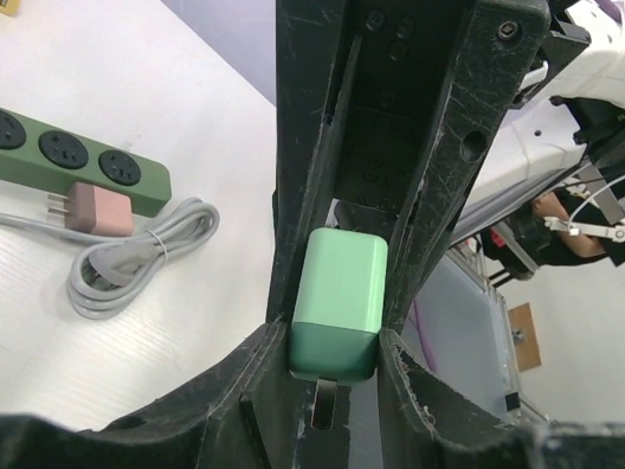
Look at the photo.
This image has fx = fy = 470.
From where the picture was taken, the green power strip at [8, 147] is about 33.4 cm away.
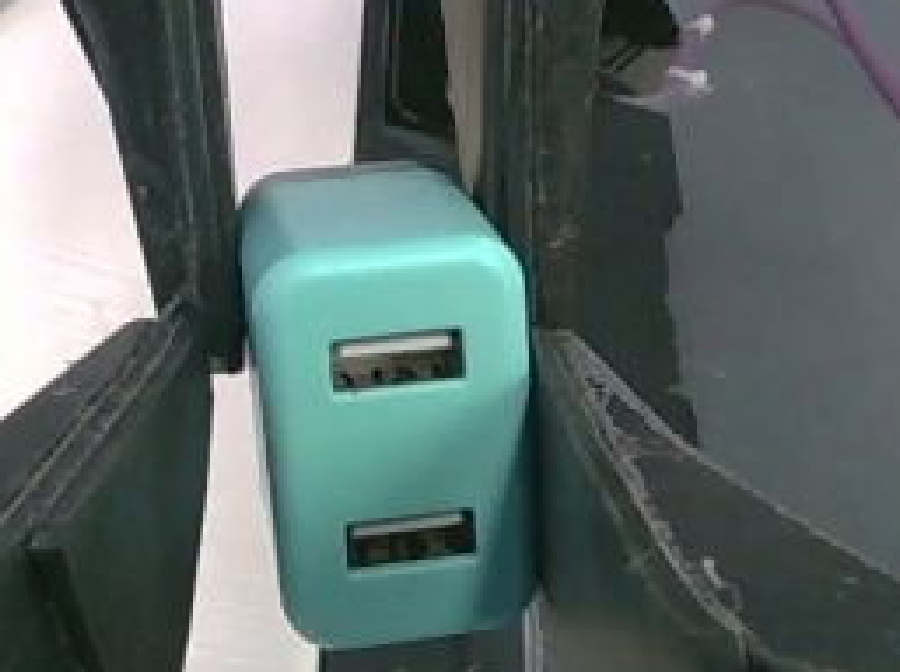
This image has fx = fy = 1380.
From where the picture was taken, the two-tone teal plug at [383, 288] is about 12.1 cm away.
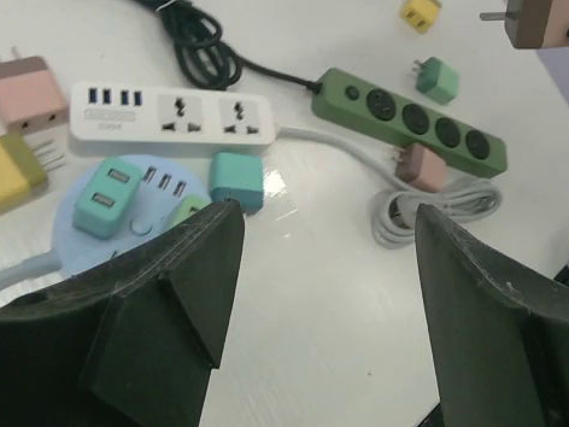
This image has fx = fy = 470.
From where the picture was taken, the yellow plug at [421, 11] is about 59.4 cm away.
